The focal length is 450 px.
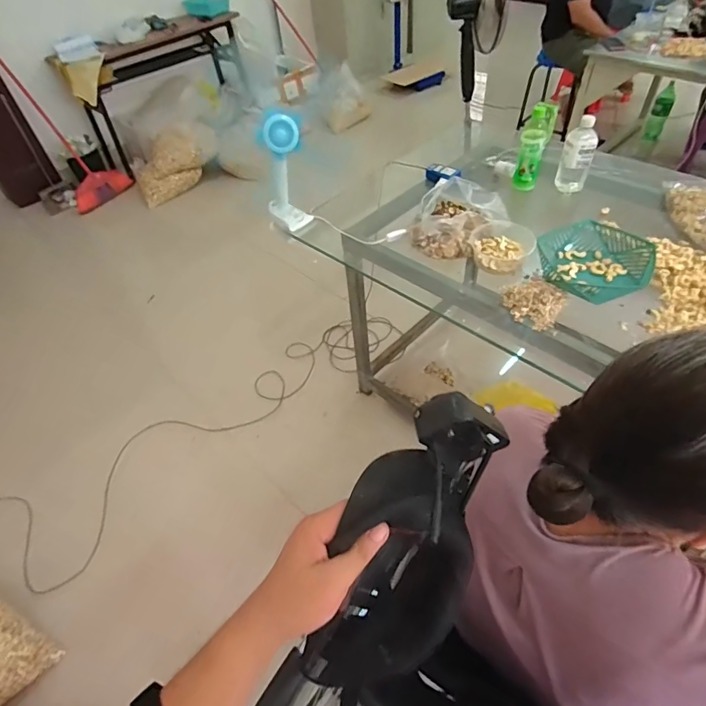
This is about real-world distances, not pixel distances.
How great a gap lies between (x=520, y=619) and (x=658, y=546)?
0.579 feet

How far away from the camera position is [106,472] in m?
1.504

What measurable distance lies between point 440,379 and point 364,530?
127.0 centimetres

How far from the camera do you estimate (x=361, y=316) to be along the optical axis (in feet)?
4.562

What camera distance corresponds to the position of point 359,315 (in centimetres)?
138.2

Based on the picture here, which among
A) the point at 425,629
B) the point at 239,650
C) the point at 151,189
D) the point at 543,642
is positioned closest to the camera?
the point at 239,650

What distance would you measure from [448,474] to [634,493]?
14.0 cm

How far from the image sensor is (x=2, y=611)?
3.757 feet

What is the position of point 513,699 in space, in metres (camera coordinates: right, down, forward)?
(0.242, 0.522, 0.680)

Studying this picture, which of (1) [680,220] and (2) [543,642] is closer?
(2) [543,642]

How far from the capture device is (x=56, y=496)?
153.0 cm

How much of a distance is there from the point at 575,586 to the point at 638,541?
0.078 metres

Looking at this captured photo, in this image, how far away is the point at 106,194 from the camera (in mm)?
2504

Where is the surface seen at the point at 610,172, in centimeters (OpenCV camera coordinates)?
(135.1, -94.6, 237.1)

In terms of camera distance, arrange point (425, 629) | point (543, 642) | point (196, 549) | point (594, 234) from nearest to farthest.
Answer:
point (425, 629), point (543, 642), point (594, 234), point (196, 549)

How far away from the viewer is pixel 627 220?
3.761ft

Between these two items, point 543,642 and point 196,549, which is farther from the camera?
point 196,549

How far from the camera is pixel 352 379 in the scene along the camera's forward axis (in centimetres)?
170.4

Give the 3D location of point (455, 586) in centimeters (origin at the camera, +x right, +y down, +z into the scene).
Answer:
(8.5, 19.3, 37.4)

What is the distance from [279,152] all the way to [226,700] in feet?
3.436

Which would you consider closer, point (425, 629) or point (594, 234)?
point (425, 629)

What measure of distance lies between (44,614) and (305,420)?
0.912 meters

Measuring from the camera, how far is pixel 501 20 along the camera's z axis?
1.856 m
